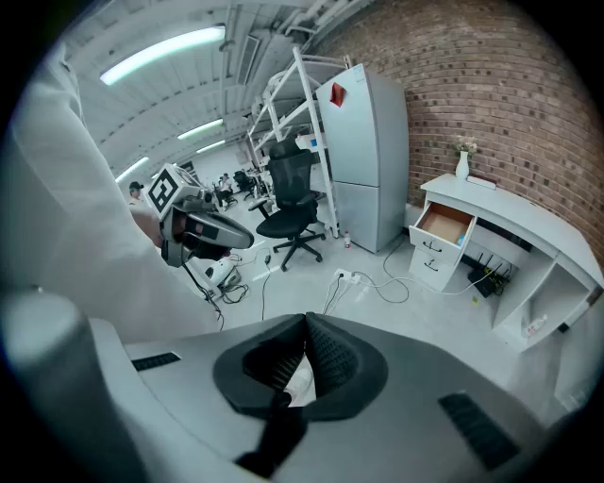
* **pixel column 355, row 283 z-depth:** 1.24 m
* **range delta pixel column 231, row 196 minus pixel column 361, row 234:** 3.58 m
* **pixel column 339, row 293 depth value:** 1.20 m
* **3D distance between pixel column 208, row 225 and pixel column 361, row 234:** 1.49 m
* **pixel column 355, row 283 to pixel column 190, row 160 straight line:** 6.96 m
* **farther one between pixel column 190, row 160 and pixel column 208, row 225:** Pixel column 190, row 160
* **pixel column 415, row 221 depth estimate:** 1.42 m
